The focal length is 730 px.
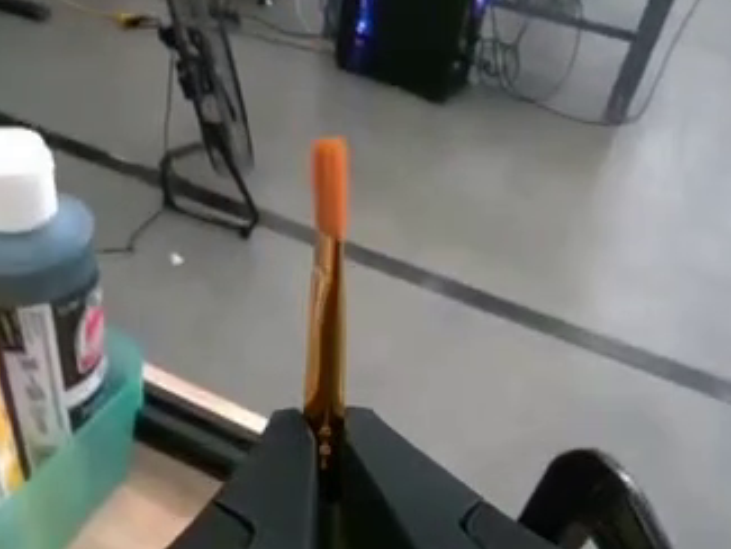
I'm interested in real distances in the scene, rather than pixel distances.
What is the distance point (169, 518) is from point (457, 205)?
75.78 inches

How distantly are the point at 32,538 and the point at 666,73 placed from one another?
3.366 meters

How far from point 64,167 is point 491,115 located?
4.810ft

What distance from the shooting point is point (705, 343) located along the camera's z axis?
186.7 centimetres

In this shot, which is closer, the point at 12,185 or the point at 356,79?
the point at 12,185

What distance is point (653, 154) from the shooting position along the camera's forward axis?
2.624 m

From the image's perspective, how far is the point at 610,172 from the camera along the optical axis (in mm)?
2479

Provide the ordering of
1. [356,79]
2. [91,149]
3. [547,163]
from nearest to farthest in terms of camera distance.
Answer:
1. [91,149]
2. [547,163]
3. [356,79]

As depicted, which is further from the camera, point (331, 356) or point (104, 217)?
point (104, 217)

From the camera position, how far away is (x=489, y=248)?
2.027m

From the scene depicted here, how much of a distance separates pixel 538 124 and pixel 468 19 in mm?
440

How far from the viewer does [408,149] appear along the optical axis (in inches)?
93.79

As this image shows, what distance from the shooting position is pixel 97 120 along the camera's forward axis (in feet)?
7.315

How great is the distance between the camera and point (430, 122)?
8.399ft

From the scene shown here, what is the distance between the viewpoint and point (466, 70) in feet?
8.844

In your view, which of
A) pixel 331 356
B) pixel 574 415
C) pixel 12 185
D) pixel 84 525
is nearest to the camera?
pixel 331 356

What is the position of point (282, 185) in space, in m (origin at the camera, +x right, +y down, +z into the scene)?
(-0.246, -0.254, 2.100)

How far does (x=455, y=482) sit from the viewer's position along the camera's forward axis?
0.263 ft

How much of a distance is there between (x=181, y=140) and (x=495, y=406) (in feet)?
4.108

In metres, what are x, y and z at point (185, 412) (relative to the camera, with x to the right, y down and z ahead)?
(-0.085, 0.065, 0.332)

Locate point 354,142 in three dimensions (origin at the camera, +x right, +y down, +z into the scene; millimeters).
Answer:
(-46, -418, 2367)

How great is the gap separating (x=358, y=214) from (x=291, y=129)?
49.3cm
